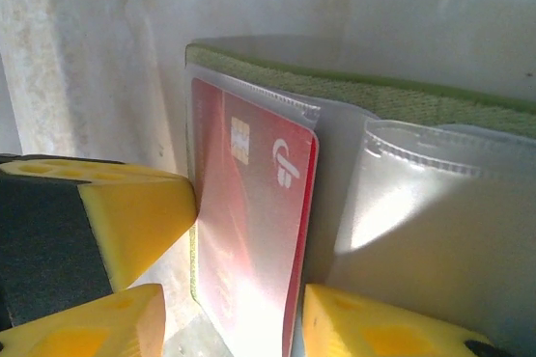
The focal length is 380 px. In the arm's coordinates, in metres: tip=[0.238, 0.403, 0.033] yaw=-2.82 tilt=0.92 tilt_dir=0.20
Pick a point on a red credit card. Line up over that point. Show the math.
Red credit card: pixel (255, 155)
Where the gripper would land: (279, 280)
Gap right in the image ≈ -0.011 m
Gap up in the image ≈ 0.032 m
Image right, in the arm's axes = (cos(yaw), sin(yaw)) = (cos(-2.82), sin(-2.82)) = (-0.949, -0.316)
Image up, in the arm's axes = (-sin(yaw), cos(yaw)) = (0.316, -0.949)
Move = gap right × image right + gap up × image up = -0.011 × (-0.949, -0.316) + 0.032 × (0.316, -0.949) = (0.021, -0.027) m
New position = tip + move = (0.238, 0.403) + (0.021, -0.027) = (0.259, 0.376) m
Length of the move = √(0.021² + (-0.027)²) = 0.034 m
Lined up before the move (within 0.02 m)? 0.034 ≥ 0.02, so no
